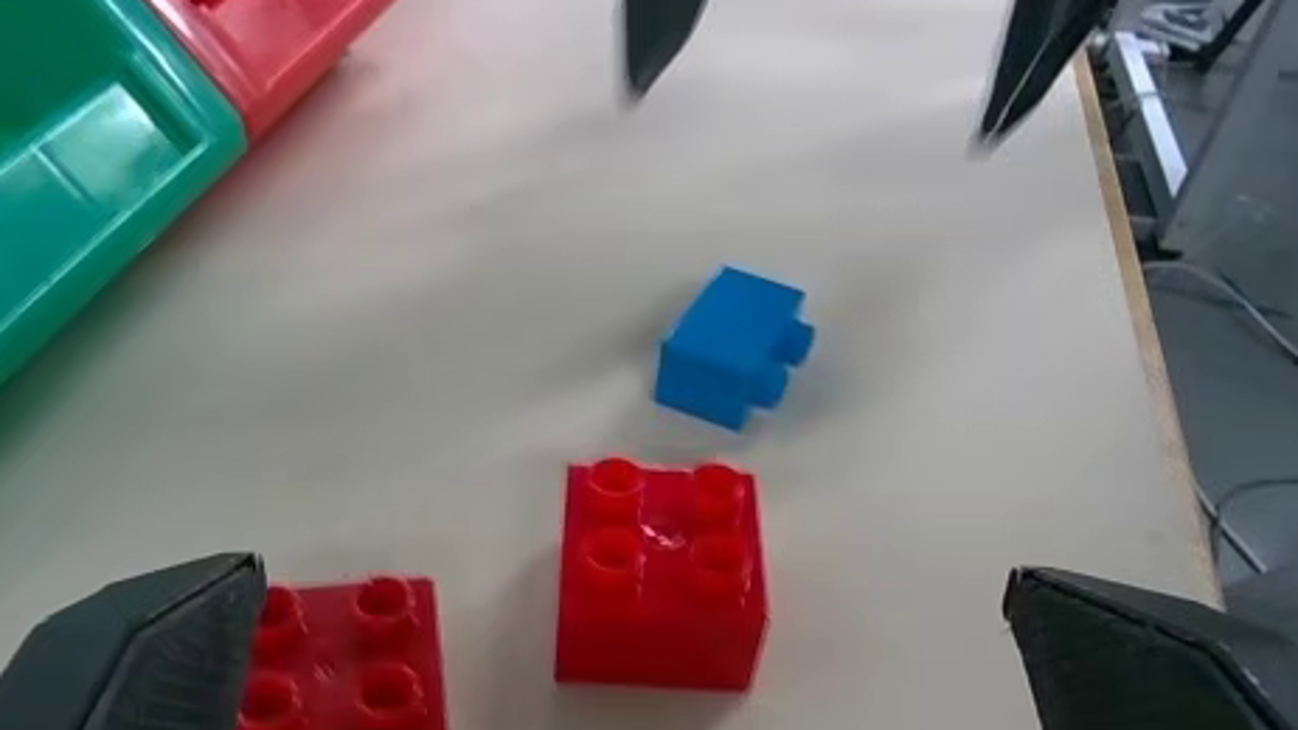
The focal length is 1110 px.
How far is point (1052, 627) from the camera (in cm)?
9.6
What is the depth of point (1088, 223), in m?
0.272
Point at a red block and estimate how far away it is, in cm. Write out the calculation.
Pixel: (661, 568)
Edges: (658, 683), (670, 470)
Span in the image = sqrt((670 - 658)^2 + (683 - 470)^2) = 213 px
True span: about 3.6 cm
Distance from the camera = focal length * true span / span in the image = 1110 * 3.6 / 213 = 18.8 cm
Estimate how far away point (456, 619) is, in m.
0.190
